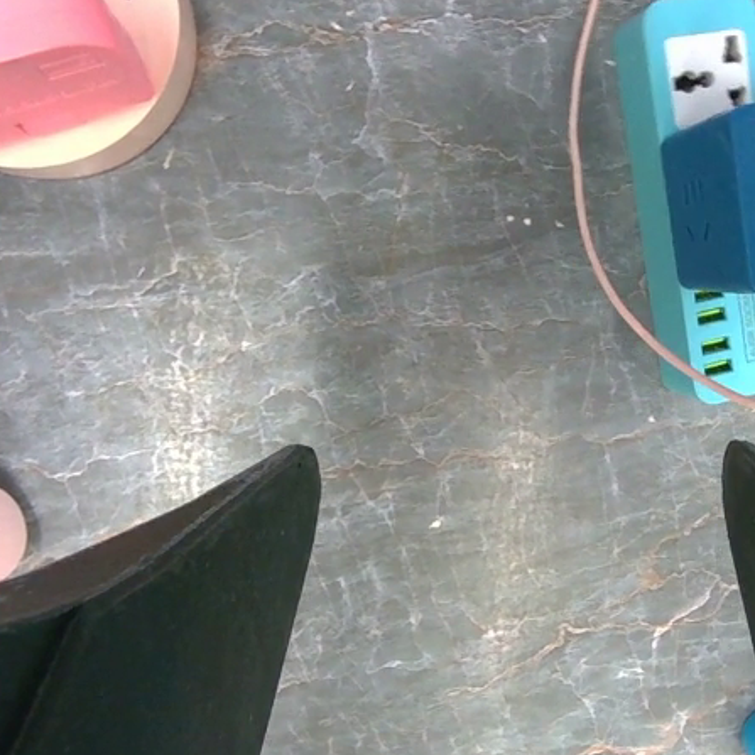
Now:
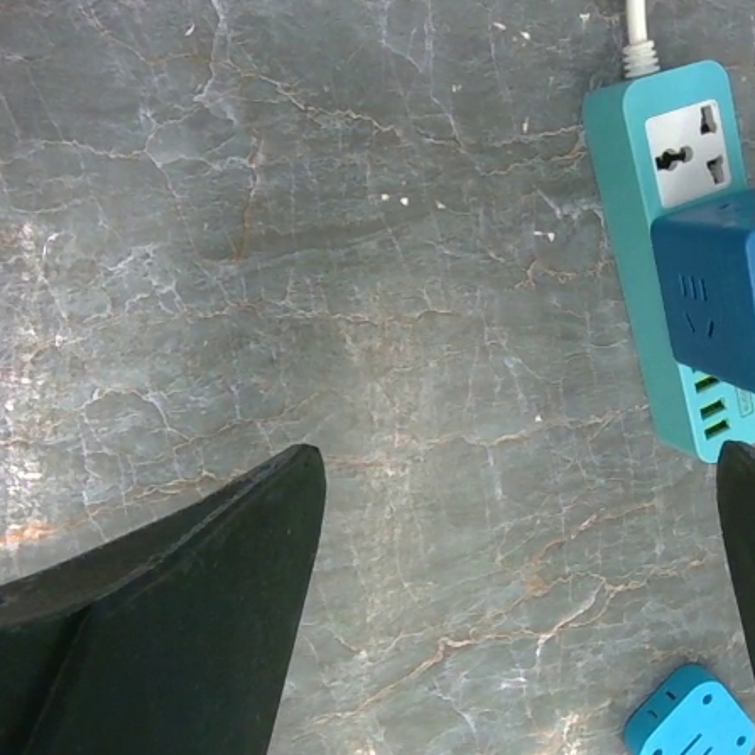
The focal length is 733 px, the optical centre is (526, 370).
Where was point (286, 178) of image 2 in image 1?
[426, 205]
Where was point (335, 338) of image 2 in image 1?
[467, 344]
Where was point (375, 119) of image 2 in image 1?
[501, 151]
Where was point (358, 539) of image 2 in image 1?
[487, 526]
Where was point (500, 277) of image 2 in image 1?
[614, 288]
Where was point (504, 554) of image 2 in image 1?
[620, 547]
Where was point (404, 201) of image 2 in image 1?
[527, 222]
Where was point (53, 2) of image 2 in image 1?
[247, 73]
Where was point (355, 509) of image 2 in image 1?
[484, 498]
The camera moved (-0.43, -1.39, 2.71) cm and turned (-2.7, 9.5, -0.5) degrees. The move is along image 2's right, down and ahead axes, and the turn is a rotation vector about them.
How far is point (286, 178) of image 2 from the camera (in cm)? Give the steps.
Same point in image 1: (426, 205)
Lens distortion: small
Corrected for the turn = (426, 205) rotated by (2.7, -9.5, 0.5) degrees = (298, 160)
Disparity in y = 160 − 178 = -18 px
Pixels from centre = 160 − 370 = -210 px
Depth = (focal length × move down − pixels from centre × move ahead) ÷ disparity = (733 × (-1.39) − (-210) × 2.71) ÷ (-18) = (-1018.87 − (-569.1)) ÷ (-18) = -449.77 ÷ (-18) = 25.0 cm
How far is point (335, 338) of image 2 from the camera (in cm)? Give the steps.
Same point in image 1: (467, 344)
Lens distortion: small
Corrected for the turn = (467, 344) rotated by (2.7, -9.5, 0.5) degrees = (342, 307)
Disparity in y = 307 − 338 = -31 px
Pixels from centre = 307 − 370 = -63 px
Depth = (focal length × move down − pixels from centre × move ahead) ÷ disparity = (733 × (-1.39) − (-63) × 2.71) ÷ (-31) = (-1018.87 − (-170.73)) ÷ (-31) = -848.14 ÷ (-31) = 27.4 cm
